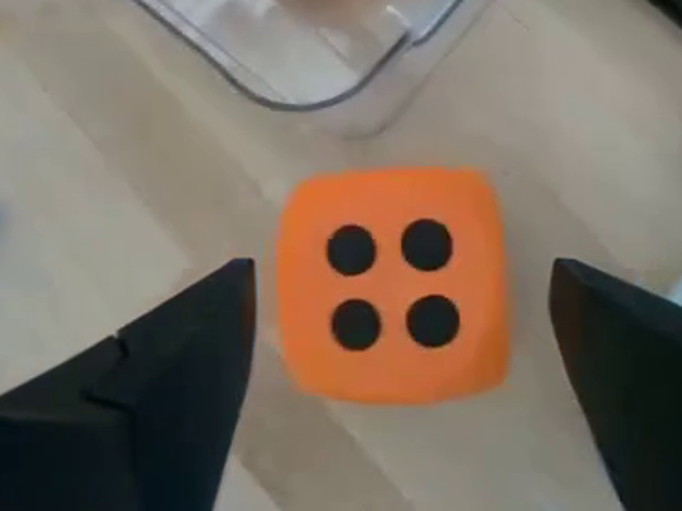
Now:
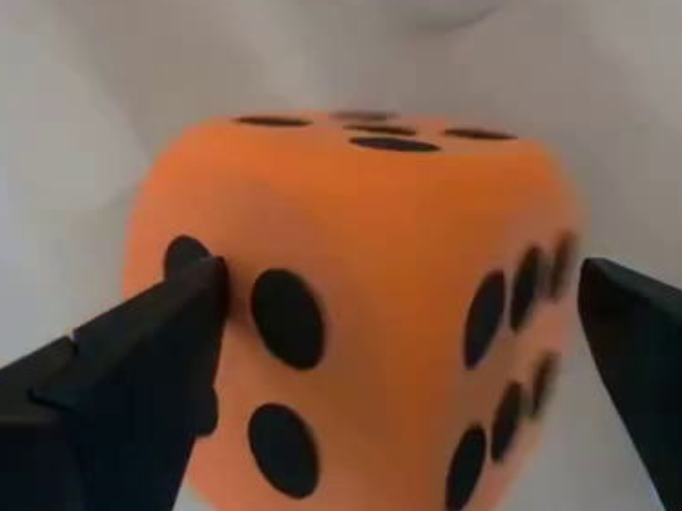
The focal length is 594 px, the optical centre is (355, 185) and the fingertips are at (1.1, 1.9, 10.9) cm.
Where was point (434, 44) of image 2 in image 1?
[361, 147]
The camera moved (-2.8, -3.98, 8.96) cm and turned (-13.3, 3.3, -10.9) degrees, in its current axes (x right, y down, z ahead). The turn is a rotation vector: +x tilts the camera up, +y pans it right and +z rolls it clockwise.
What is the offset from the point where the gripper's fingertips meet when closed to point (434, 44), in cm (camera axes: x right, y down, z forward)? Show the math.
In image 1: (361, 147)
Lens distortion: small
Without the rotation = (361, 147) rotated by (13.3, -3.3, 10.9) degrees = (347, 3)
Shift in x = 347 − 434 = -87 px
Pixels from centre = 347 − 355 = -8 px
Depth = (focal length × move right − pixels from centre × move ahead) / shift = (594 × (-2.8) − (-8) × 8.96) / (-87) = (-1663.2 − (-71.68)) / (-87) = -1591.52 / (-87) = 18.3 cm
Right of the camera = (x − centre x) × depth / focal length = (434 − 355) × 18.3 / 594 = 2.4 cm
Down from the camera = (y − centre y) × depth / focal length = (44 − 185) × 18.3 / 594 = -4.3 cm
From the fingertips = (right, down, depth) − fingertips = (2.4, -4.3, 18.3) − (1.1, 1.9, 10.9) = (1.3, -6.2, 7.4) cm
Between the fingers? no
